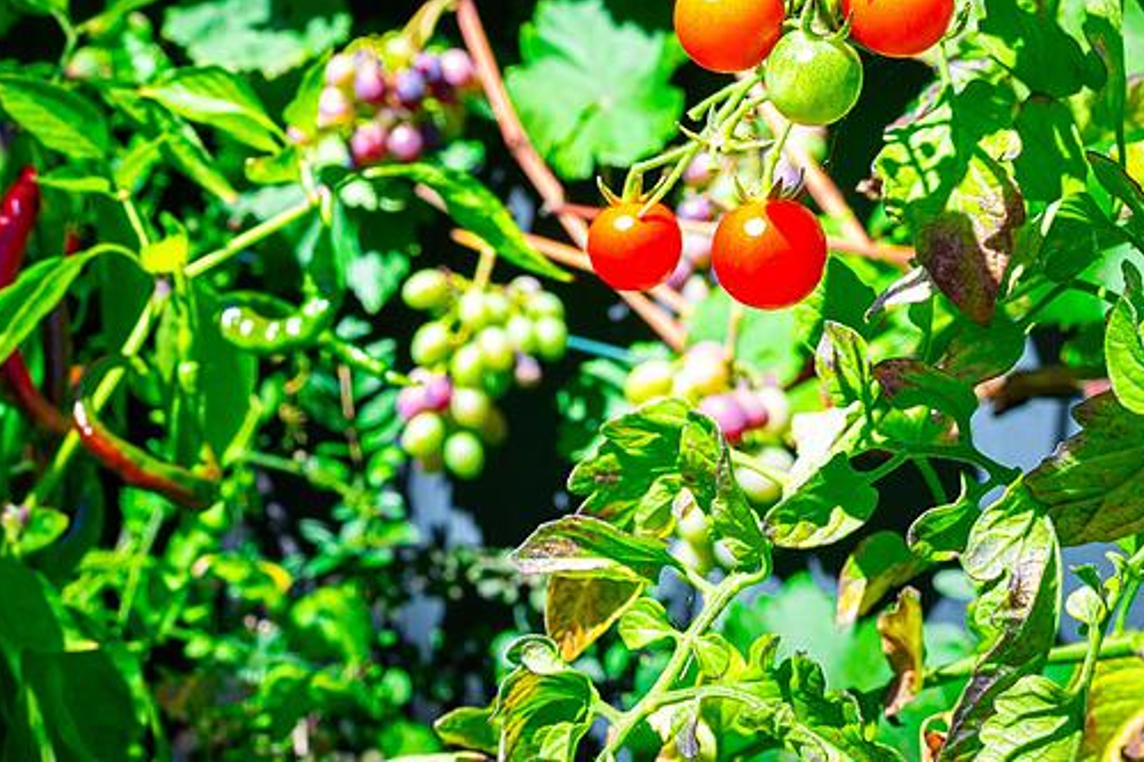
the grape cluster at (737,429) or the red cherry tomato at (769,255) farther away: the grape cluster
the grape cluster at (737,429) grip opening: 0.05 meters
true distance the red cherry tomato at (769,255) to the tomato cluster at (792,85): 0.04 meters
